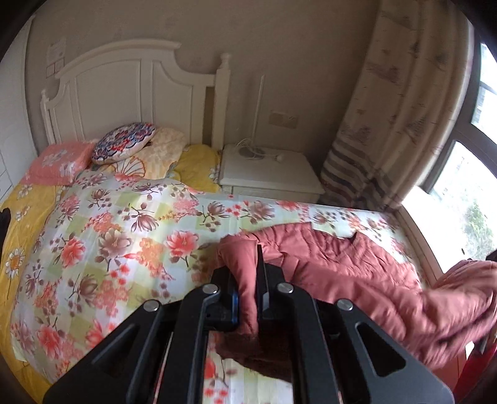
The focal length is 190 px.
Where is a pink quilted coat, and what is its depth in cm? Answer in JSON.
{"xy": [325, 255], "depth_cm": 42.8}
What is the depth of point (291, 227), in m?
0.479
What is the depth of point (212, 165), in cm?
97.4
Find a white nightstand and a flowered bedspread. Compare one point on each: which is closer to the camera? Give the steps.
White nightstand: at (289, 180), depth ≈ 95.4 cm
Flowered bedspread: at (121, 241), depth ≈ 34.5 cm
Depths: 34.5 < 95.4
Answer: flowered bedspread
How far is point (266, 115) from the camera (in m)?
1.045
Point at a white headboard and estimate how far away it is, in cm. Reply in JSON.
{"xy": [125, 82], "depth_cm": 77.6}
